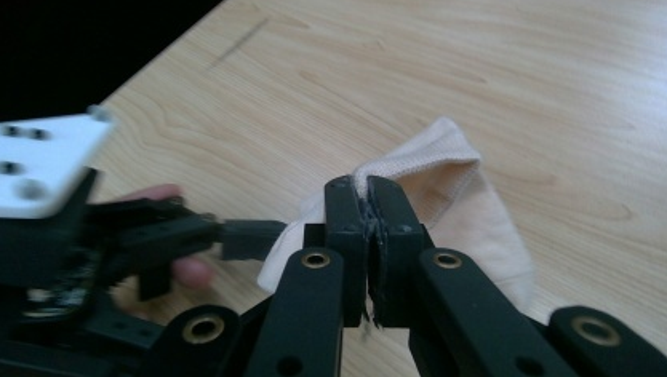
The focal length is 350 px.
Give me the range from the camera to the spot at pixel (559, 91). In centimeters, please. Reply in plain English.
From the lens, the spot at pixel (559, 91) is about 25 cm away.
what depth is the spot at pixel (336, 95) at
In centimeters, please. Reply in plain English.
The depth of the spot at pixel (336, 95) is 29 cm.
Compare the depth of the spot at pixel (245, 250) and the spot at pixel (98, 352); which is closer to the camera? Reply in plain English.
Between the spot at pixel (245, 250) and the spot at pixel (98, 352), the lens is nearest to the spot at pixel (98, 352).
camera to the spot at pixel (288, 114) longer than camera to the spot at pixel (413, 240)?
Yes
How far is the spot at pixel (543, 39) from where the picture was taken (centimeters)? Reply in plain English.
Along the camera's viewing axis, the spot at pixel (543, 39) is 27 cm out.
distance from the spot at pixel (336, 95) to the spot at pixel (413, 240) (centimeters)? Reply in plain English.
The straight-line distance between the spot at pixel (336, 95) and the spot at pixel (413, 240) is 23 cm.
